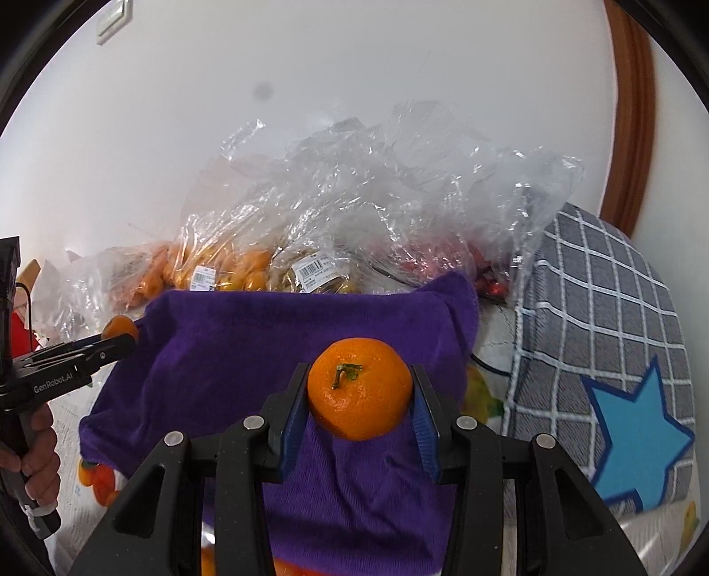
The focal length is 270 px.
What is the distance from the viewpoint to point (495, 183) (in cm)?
17.8

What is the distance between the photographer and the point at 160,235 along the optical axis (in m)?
0.388

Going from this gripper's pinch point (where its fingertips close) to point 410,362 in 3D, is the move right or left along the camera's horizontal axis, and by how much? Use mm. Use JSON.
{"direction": "right", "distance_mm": 41}

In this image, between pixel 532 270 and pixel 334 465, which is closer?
pixel 334 465

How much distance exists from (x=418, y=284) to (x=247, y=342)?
18.0 centimetres

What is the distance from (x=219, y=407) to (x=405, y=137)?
0.261 metres

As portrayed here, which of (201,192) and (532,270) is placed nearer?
(532,270)

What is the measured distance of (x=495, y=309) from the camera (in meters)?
0.264

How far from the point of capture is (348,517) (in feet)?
0.445

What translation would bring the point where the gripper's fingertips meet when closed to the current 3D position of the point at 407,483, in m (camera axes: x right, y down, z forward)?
(0.029, 0.082, 0.018)

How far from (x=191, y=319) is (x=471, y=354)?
0.981 feet

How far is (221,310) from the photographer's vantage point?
0.889ft

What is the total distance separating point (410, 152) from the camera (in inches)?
6.64

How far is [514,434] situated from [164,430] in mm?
292

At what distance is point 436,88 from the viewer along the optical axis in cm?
25.4

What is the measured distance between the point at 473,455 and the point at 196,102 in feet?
1.477

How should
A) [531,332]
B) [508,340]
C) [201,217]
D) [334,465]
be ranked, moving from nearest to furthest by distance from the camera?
[334,465] → [531,332] → [508,340] → [201,217]

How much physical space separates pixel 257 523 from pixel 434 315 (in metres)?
0.203

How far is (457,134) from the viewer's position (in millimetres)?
159

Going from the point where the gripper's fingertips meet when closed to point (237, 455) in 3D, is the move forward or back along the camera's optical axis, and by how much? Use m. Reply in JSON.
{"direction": "back", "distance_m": 0.070}

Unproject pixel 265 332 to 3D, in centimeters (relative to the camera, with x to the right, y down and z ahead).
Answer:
(-9.6, 3.2, 26.4)

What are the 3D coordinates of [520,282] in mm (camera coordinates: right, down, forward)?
(140, -17, 210)

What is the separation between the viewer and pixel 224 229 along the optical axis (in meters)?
0.324

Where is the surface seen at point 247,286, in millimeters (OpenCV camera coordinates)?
(-130, -17, 295)

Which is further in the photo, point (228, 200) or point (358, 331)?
point (228, 200)

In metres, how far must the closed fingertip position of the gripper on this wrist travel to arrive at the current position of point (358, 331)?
0.118

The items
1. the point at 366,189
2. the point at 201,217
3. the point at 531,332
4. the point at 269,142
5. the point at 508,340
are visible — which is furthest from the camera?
the point at 201,217
